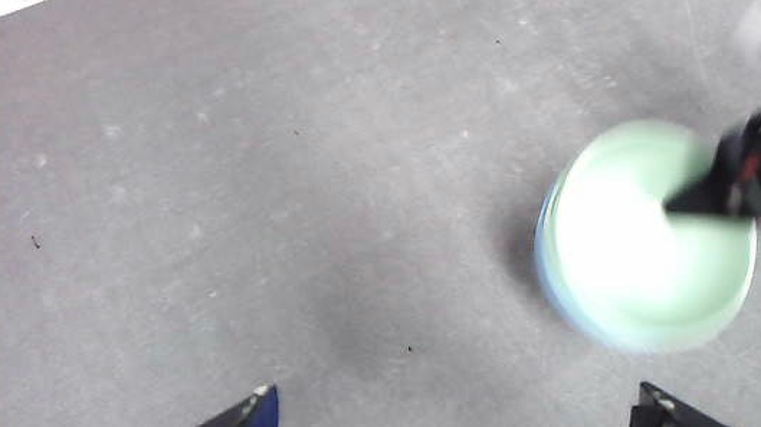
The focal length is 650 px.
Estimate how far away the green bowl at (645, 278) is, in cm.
42.0
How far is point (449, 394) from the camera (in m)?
0.499
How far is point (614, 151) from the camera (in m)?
0.445
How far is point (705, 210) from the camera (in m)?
0.434
